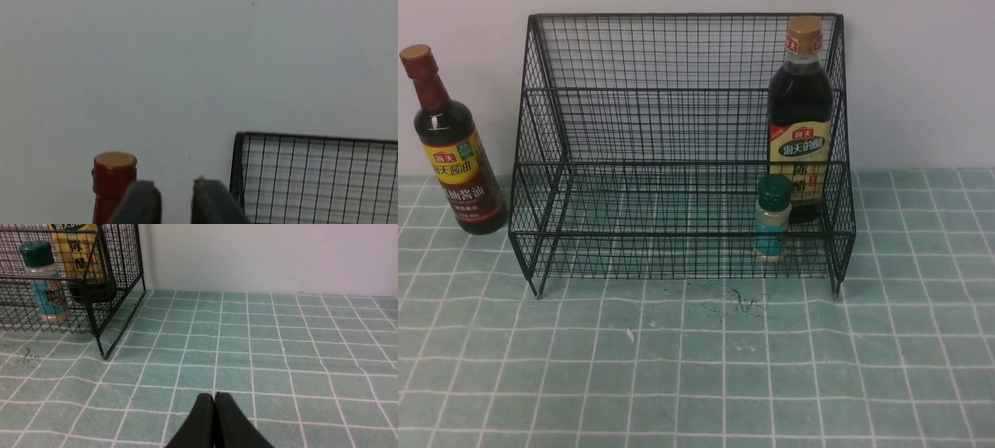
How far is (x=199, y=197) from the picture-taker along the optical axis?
107 mm

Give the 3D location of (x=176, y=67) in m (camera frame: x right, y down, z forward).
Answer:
(-0.020, -0.039, 0.501)

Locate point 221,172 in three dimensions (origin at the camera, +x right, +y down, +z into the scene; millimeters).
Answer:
(21, 57, 532)

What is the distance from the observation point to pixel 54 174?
0.526 meters

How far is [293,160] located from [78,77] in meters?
0.212

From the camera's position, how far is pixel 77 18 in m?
0.484

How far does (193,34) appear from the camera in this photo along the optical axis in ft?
1.617

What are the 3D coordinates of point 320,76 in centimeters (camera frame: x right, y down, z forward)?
(10.8, -3.2, 51.0)

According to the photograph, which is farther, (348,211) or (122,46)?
(348,211)

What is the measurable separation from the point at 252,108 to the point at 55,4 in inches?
7.78

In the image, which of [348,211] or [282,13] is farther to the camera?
[348,211]

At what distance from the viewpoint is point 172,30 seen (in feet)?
1.611

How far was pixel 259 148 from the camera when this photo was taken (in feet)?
1.732

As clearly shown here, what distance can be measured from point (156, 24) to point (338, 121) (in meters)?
0.188

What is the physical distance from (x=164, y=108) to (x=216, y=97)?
0.157 ft

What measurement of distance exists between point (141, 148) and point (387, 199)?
23.6 cm

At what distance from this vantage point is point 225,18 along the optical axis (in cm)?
49.0

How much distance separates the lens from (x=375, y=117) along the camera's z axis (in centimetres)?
52.3

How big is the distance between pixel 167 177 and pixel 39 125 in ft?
0.419

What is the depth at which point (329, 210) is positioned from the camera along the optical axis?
0.549m
